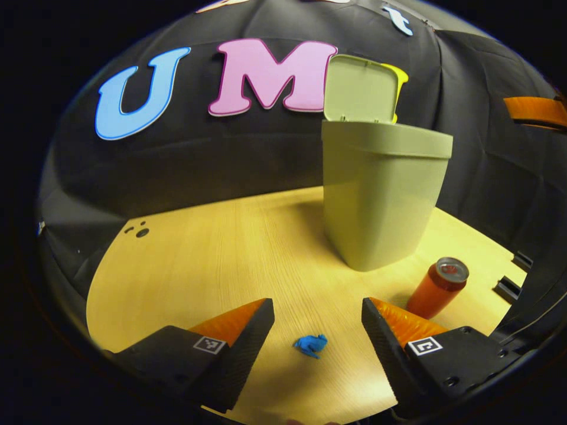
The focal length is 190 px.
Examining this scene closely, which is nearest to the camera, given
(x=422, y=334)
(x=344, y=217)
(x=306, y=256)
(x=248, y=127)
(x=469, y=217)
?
(x=422, y=334)

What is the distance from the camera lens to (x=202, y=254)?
371mm

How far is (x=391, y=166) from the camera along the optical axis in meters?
0.207

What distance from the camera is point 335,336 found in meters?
0.194

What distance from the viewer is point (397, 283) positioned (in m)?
0.261

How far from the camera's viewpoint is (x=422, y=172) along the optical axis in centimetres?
22.0

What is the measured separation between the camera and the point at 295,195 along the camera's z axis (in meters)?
0.610

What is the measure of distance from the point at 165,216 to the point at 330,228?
0.503 meters

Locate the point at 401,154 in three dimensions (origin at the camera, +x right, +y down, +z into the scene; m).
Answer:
(0.147, -0.087, 0.198)

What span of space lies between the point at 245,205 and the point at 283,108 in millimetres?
339

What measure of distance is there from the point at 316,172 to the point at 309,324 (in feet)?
1.760

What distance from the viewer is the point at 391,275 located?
280 mm

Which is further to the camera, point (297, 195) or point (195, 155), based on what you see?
point (297, 195)

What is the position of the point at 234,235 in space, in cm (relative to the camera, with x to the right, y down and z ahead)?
(-11.4, 5.8, 42.7)

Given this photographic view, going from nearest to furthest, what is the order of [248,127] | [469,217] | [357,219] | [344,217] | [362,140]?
[362,140], [357,219], [344,217], [248,127], [469,217]

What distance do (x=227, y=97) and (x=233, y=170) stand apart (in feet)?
0.809

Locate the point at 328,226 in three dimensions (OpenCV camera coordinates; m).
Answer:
(0.093, 0.035, 0.390)

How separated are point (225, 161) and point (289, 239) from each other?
31.9cm

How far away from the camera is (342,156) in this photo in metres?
0.273

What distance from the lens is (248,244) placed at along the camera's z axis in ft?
1.288

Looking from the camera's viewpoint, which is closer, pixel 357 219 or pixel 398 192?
pixel 398 192

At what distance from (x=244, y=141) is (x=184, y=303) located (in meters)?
0.466

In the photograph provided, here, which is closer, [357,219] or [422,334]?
[422,334]
